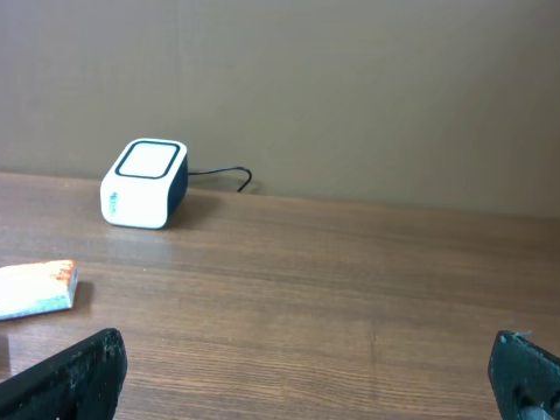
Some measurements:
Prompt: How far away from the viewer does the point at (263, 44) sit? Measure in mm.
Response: 554 mm

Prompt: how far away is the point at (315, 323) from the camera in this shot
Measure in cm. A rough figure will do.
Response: 37 cm

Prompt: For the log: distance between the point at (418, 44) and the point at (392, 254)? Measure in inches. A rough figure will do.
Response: 12 in

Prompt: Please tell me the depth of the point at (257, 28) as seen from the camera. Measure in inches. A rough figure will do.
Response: 21 in

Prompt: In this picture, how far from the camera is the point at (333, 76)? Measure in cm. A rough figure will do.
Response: 56 cm

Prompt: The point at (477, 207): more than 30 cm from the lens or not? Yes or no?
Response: Yes

